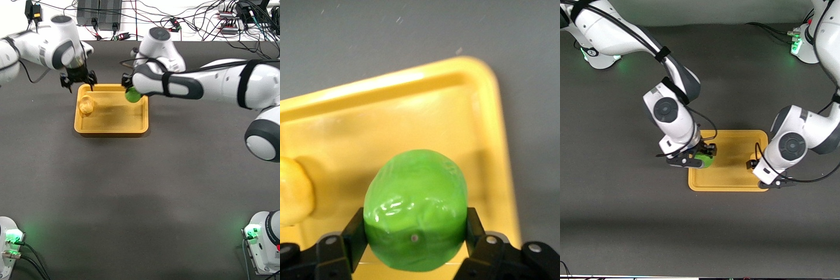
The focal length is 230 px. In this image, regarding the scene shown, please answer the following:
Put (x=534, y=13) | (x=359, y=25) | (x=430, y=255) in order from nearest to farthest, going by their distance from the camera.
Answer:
(x=430, y=255) → (x=534, y=13) → (x=359, y=25)

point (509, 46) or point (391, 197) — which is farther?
point (509, 46)

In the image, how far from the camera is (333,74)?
29.4 cm

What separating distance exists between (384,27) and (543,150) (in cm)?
23.0

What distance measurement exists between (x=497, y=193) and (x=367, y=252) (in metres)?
0.193

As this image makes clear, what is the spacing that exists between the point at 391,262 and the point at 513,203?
0.539 feet

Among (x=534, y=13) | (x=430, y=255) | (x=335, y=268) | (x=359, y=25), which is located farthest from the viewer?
(x=359, y=25)

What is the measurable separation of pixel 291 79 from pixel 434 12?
20.9cm

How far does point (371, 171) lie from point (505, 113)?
6.98 inches

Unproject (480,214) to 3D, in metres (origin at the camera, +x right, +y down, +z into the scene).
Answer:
(0.071, 0.087, 0.259)

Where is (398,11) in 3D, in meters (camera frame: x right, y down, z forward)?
(-0.025, -0.149, 0.263)

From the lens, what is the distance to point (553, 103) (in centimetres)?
22.9

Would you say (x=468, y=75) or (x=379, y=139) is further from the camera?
(x=379, y=139)

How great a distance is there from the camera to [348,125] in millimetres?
295

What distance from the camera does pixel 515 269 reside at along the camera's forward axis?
99 mm

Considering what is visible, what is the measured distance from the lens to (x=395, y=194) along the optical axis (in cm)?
14.2

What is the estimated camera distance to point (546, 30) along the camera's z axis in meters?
0.224

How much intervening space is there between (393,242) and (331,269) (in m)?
0.058

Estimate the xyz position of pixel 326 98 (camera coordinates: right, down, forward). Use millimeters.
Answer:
(-111, -50, 272)

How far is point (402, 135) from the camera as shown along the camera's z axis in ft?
0.907

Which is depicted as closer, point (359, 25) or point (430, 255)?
point (430, 255)

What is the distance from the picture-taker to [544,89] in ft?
0.756

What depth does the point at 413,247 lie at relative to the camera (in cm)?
13.9
